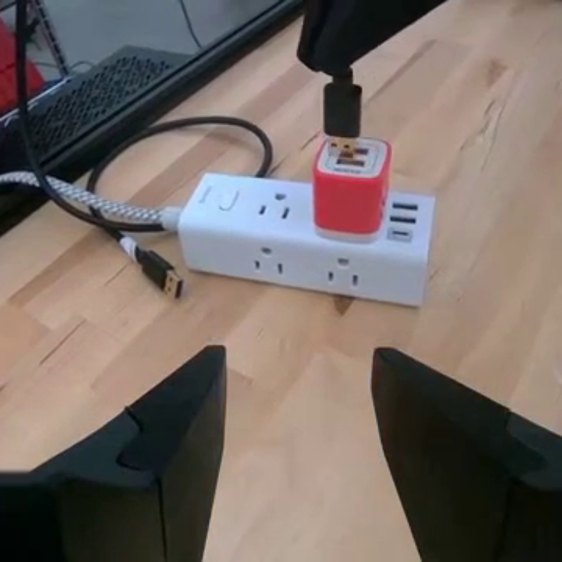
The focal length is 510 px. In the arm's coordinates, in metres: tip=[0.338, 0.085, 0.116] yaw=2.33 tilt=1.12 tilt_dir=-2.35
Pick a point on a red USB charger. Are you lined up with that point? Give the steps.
Red USB charger: pixel (355, 188)
Going straight down, the gripper lands at: (306, 548)
Offset right in the picture ≈ 0.029 m
Offset up in the picture ≈ 0.120 m
Picture right, in the arm's axes = (cos(yaw), sin(yaw)) = (cos(2.33), sin(2.33)) = (-0.688, 0.725)
Picture up, in the arm's axes = (-sin(yaw), cos(yaw)) = (-0.725, -0.688)
Move = offset right * picture right + offset up * picture up = 0.029 * (-0.688, 0.725) + 0.120 * (-0.725, -0.688) = (-0.107, -0.062) m
Target = tip + move = (0.338, 0.085) + (-0.107, -0.062) = (0.231, 0.023) m
Distance to move = sqrt((-0.107)^2 + (-0.062)^2) = 0.124 m
Lined up (within 0.02 m)? 0.124 >= 0.02, so no
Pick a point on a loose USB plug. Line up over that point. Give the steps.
Loose USB plug: pixel (163, 278)
Going straight down, the gripper lands at: (306, 548)
Offset right in the picture ≈ -0.072 m
Offset up in the picture ≈ 0.140 m
Picture right, in the arm's axes = (cos(yaw), sin(yaw)) = (cos(2.33), sin(2.33)) = (-0.688, 0.725)
Picture up, in the arm's axes = (-sin(yaw), cos(yaw)) = (-0.725, -0.688)
Move = offset right * picture right + offset up * picture up = -0.072 * (-0.688, 0.725) + 0.140 * (-0.725, -0.688) = (-0.052, -0.149) m
Target = tip + move = (0.338, 0.085) + (-0.052, -0.149) = (0.286, -0.064) m
Distance to move = sqrt((-0.052)^2 + (-0.149)^2) = 0.158 m
Already lined up (within 0.02 m)? 0.158 >= 0.02, so no
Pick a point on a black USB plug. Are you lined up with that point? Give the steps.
Black USB plug: pixel (342, 106)
Going straight down, the gripper lands at: (306, 548)
Offset right in the picture ≈ 0.023 m
Offset up in the picture ≈ 0.127 m
Picture right, in the arm's axes = (cos(yaw), sin(yaw)) = (cos(2.33), sin(2.33)) = (-0.688, 0.725)
Picture up, in the arm's axes = (-sin(yaw), cos(yaw)) = (-0.725, -0.688)
Move = offset right * picture right + offset up * picture up = 0.023 * (-0.688, 0.725) + 0.127 * (-0.725, -0.688) = (-0.108, -0.071) m
Target = tip + move = (0.338, 0.085) + (-0.108, -0.071) = (0.230, 0.014) m
Distance to move = sqrt((-0.108)^2 + (-0.071)^2) = 0.129 m
Lined up (within 0.02 m)? 0.129 >= 0.02, so no
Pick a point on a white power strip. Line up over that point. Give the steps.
White power strip: pixel (308, 245)
Going straight down, the gripper lands at: (306, 548)
Offset right in the picture ≈ 0.009 m
Offset up in the picture ≈ 0.128 m
Picture right, in the arm's axes = (cos(yaw), sin(yaw)) = (cos(2.33), sin(2.33)) = (-0.688, 0.725)
Picture up, in the arm's axes = (-sin(yaw), cos(yaw)) = (-0.725, -0.688)
Move = offset right * picture right + offset up * picture up = 0.009 * (-0.688, 0.725) + 0.128 * (-0.725, -0.688) = (-0.099, -0.082) m
Target = tip + move = (0.338, 0.085) + (-0.099, -0.082) = (0.239, 0.003) m
Distance to move = sqrt((-0.099)^2 + (-0.082)^2) = 0.129 m
Already lined up (within 0.02 m)? 0.129 >= 0.02, so no
